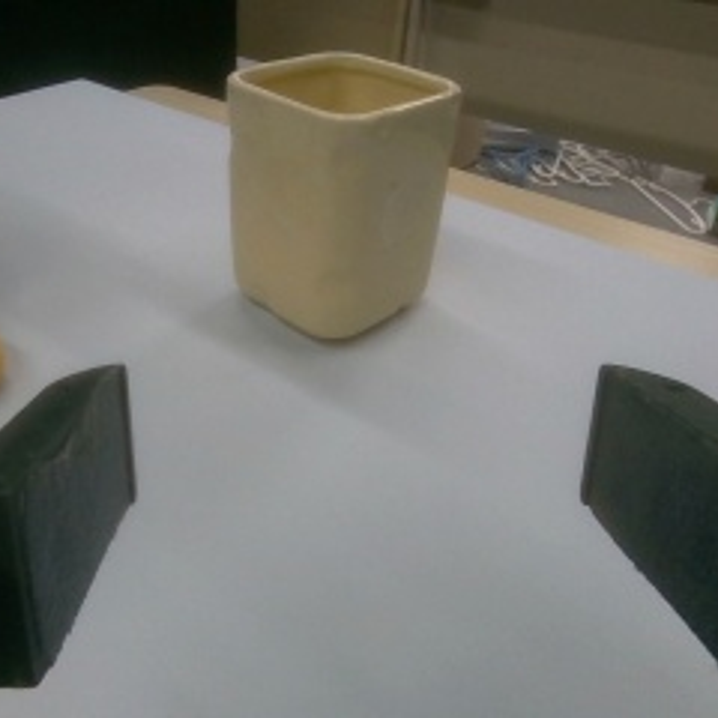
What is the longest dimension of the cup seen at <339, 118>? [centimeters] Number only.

13.8

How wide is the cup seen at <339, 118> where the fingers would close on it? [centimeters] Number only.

9.6

